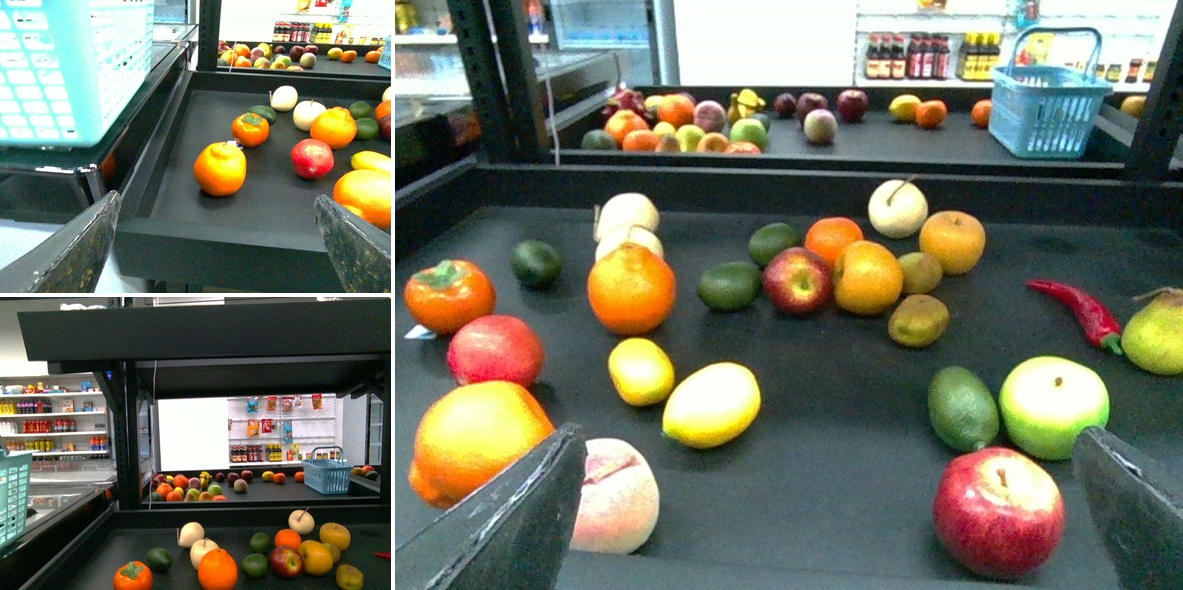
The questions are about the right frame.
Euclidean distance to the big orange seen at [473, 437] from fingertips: 0.373 metres
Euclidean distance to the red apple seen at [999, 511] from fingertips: 0.306 metres
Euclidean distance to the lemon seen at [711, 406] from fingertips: 0.396 metres
